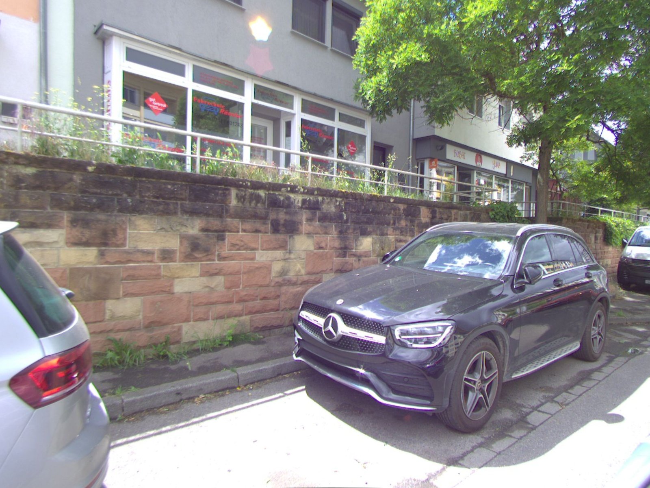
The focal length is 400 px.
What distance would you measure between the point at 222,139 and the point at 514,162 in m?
16.3

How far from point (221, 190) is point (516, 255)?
3166 millimetres

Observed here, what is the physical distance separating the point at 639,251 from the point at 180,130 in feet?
41.3

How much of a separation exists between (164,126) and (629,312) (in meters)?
8.16

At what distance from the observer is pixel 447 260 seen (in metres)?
5.54

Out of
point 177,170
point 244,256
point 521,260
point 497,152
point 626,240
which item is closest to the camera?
point 521,260

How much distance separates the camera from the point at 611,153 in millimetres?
10988

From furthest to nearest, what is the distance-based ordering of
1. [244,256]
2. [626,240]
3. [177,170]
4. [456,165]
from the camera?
[456,165] → [626,240] → [244,256] → [177,170]

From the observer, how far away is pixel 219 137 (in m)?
4.65

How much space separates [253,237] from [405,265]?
5.97 feet

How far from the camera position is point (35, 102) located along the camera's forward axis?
11.6ft

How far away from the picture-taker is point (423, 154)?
44.3ft

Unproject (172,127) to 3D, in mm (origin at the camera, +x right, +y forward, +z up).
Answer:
(-1616, 4285, 1181)

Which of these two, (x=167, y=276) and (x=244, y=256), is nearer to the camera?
(x=167, y=276)

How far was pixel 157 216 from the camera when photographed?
4.09 metres

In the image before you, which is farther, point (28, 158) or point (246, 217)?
point (246, 217)

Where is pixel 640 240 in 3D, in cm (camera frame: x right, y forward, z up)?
(991, 1248, 10)

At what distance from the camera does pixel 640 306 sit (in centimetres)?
781

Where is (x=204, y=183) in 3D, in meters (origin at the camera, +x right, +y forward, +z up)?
(-1.31, 4.40, 0.63)

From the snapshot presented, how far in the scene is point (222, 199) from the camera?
4527 millimetres

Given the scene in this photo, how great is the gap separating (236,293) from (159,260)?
3.17 feet

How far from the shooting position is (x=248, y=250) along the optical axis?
15.8ft

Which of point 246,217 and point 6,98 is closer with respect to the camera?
point 6,98
